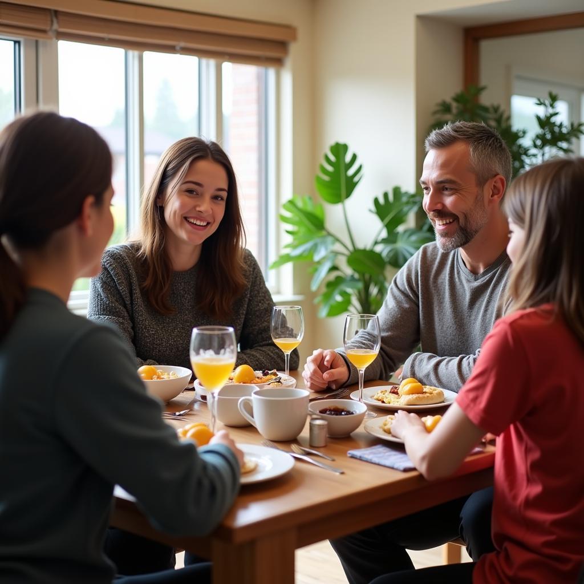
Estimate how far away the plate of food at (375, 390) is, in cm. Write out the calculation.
Edges: (350, 397), (456, 397)
Real size ~ 24.1 cm
Size in the image = 456 - 350 = 106 px
Focal length ~ 790 px
Depth = focal length * real size / size in the image = 790 * 24.1 / 106 = 179.6 cm
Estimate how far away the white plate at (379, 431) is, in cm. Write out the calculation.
Edges: (364, 422), (402, 443)
Real size ~ 8.6 cm
Size in the image = sqrt((402 - 364)**2 + (443 - 422)**2) = 43 px
Depth = focal length * real size / size in the image = 790 * 8.6 / 43 = 158.0 cm
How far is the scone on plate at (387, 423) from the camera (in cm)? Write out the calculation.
Edges: (392, 415), (388, 434)
Real size ~ 3.8 cm
Size in the image = sqrt((392 - 388)**2 + (434 - 415)**2) = 19 px
Depth = focal length * real size / size in the image = 790 * 3.8 / 19 = 158.0 cm
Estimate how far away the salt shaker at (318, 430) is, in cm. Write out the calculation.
Edges: (318, 418), (318, 447)
Real size ~ 5.7 cm
Size in the image = 447 - 418 = 29 px
Depth = focal length * real size / size in the image = 790 * 5.7 / 29 = 155.3 cm
